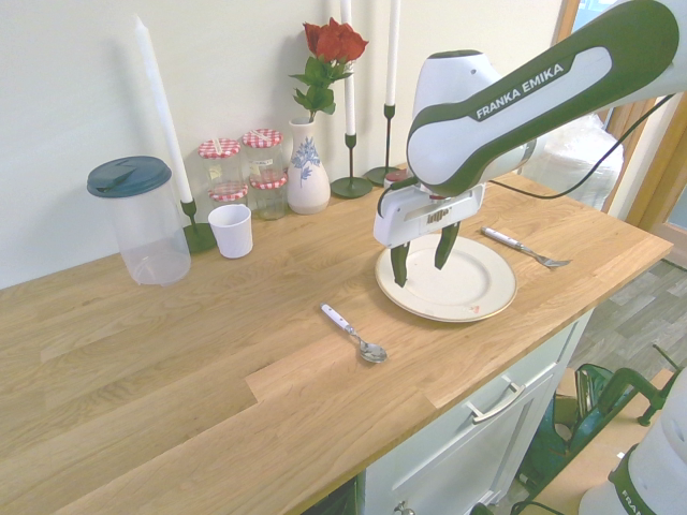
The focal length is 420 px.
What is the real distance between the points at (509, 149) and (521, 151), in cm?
8.1
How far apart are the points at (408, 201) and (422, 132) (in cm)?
15.2
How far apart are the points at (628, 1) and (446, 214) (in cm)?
36.2
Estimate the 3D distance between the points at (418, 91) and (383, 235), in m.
0.193
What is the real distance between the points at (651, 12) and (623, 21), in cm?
1.6
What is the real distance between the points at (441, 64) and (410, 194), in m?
0.168
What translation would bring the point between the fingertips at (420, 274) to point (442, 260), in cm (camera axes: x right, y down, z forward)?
3.9, -2.4, 0.1
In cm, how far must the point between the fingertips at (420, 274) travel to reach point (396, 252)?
8.9
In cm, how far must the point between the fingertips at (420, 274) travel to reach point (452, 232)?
8.9
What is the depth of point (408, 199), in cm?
58.2
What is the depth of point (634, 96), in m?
0.327
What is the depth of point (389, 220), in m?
0.582
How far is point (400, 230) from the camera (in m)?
0.604
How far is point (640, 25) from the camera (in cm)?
29.5
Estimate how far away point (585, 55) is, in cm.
32.2
